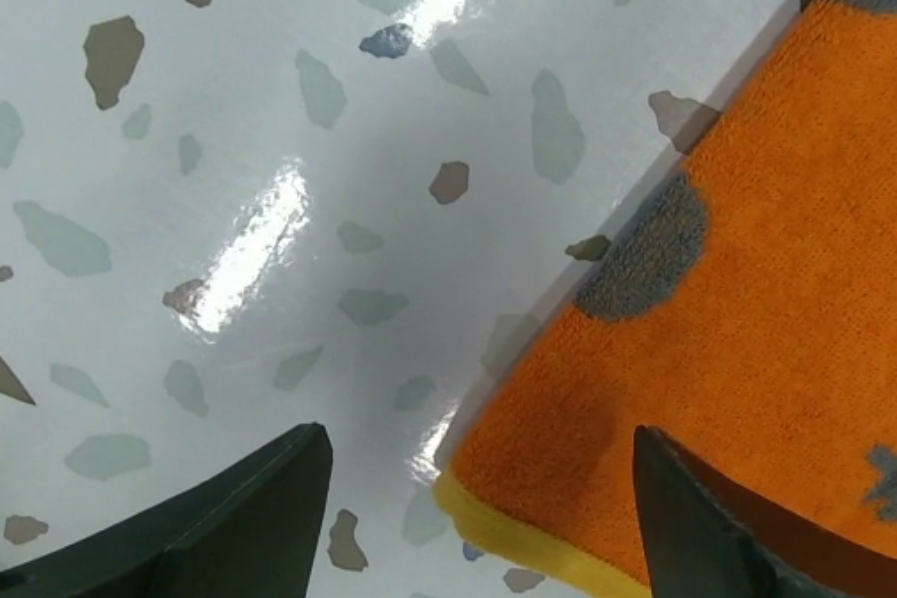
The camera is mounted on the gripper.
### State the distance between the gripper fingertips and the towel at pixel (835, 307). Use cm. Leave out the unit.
8.9

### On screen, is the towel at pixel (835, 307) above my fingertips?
yes

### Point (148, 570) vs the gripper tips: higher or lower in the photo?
lower

